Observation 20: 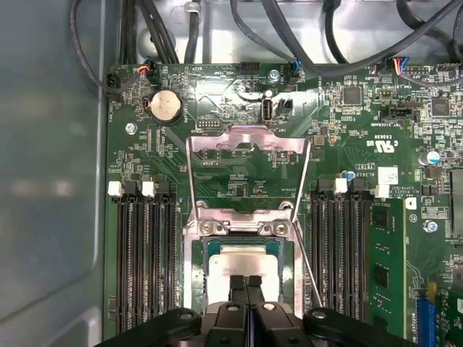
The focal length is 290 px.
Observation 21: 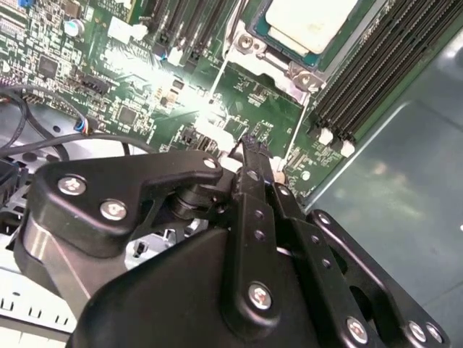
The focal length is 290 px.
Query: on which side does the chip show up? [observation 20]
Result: right
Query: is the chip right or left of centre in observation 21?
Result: left
